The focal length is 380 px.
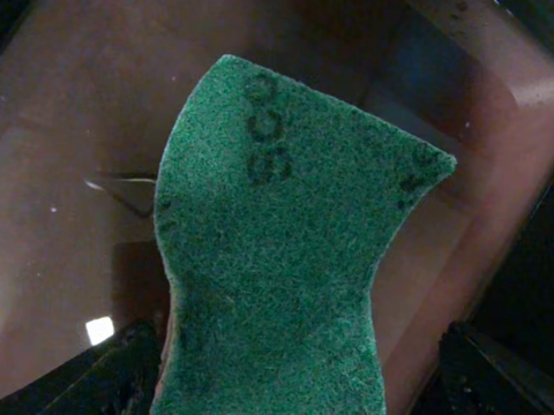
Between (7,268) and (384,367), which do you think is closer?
(7,268)

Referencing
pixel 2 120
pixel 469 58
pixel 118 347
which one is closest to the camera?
pixel 118 347

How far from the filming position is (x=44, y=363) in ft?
0.379

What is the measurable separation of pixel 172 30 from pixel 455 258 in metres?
0.123

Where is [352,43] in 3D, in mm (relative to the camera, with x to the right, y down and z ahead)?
(25, -54, 123)

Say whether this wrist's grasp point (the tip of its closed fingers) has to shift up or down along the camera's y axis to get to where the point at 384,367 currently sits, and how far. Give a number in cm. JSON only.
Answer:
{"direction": "down", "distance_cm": 2.4}

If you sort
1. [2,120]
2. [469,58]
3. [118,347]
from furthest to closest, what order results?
[469,58] → [2,120] → [118,347]

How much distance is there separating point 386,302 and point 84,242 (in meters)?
0.100

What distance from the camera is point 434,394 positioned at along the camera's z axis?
13.4 cm

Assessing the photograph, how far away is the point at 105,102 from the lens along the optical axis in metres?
0.113

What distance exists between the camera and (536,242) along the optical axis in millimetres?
130

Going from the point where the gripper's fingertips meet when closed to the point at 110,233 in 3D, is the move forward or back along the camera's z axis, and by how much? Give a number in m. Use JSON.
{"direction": "forward", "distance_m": 0.021}

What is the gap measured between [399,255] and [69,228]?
10.7 centimetres

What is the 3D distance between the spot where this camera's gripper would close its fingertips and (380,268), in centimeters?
4.9

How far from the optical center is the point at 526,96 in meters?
0.134

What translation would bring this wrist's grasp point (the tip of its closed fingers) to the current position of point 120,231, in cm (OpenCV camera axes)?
(-5.2, -2.7, 2.1)

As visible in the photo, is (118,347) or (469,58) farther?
(469,58)

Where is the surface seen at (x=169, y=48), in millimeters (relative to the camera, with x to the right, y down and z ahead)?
(-32, -48, 114)

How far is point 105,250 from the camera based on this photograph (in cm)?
11.6

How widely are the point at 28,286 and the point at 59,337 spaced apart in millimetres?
18

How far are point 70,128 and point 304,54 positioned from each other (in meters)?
0.074

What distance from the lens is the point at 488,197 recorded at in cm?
13.5

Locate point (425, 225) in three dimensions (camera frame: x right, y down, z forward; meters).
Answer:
(0.053, 0.006, 0.131)

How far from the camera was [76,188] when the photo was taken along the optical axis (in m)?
0.113

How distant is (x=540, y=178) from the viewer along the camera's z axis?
0.137m

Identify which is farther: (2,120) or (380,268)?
(380,268)

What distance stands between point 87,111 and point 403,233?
108 mm
